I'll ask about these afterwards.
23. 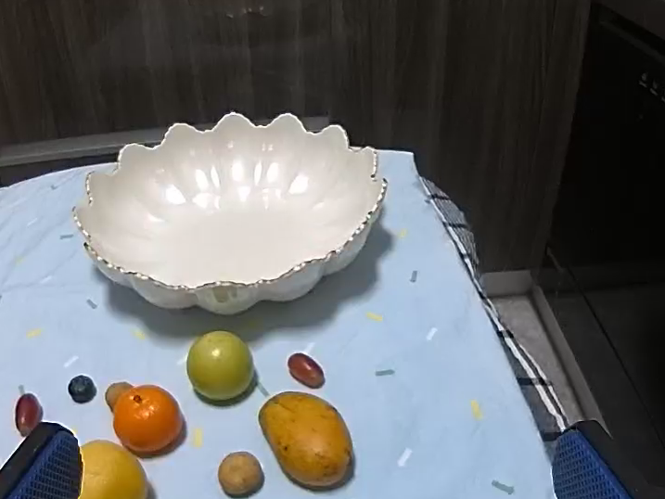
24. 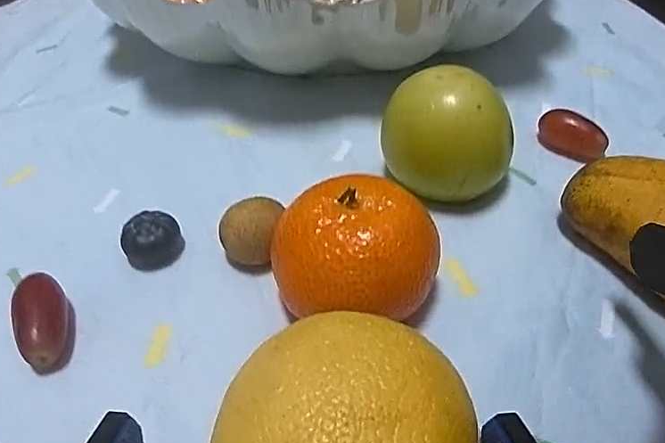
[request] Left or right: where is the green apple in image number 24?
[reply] right
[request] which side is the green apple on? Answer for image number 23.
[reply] left
